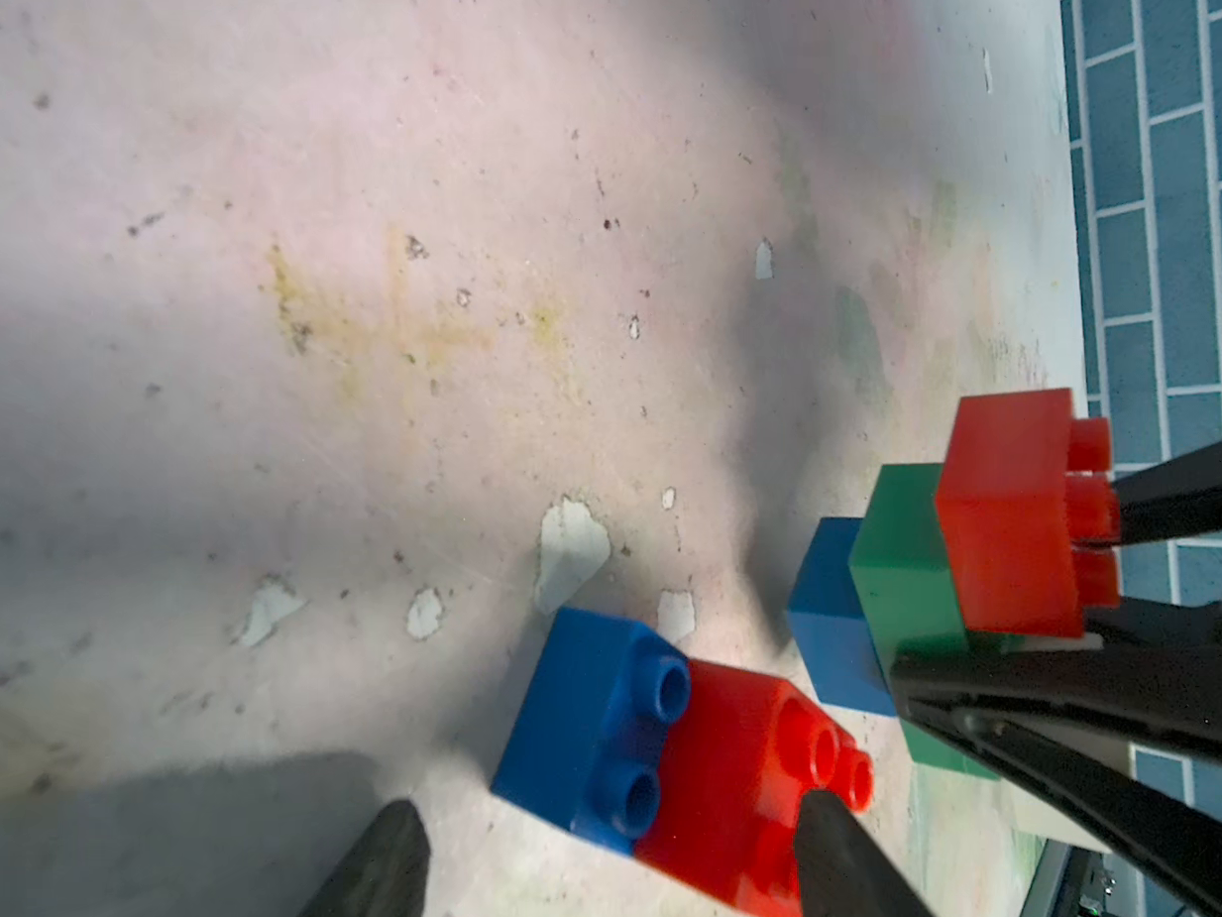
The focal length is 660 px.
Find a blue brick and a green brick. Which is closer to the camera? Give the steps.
Blue brick: at (605, 698), depth: about 10.2 cm
Green brick: at (902, 574), depth: about 13.4 cm
Comparison: 10.2 < 13.4
Closer to the camera: blue brick
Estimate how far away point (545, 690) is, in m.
0.110
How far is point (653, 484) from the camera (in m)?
0.136
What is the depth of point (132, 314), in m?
0.074
